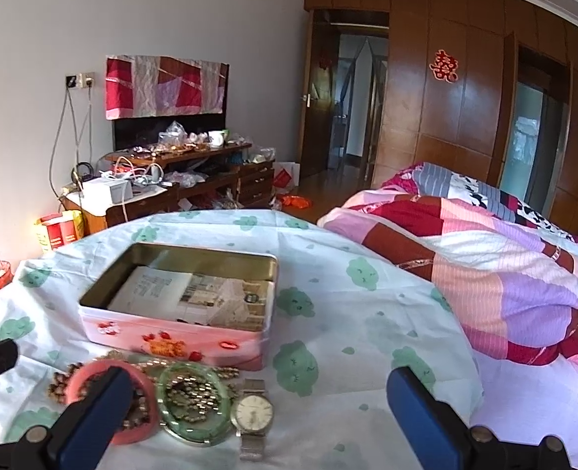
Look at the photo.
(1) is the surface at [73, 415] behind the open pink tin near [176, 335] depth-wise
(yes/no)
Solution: No
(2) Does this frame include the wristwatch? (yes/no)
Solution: Yes
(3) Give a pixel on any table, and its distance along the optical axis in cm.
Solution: [366, 350], 29.3 cm
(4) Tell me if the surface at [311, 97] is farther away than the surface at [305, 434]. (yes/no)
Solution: Yes
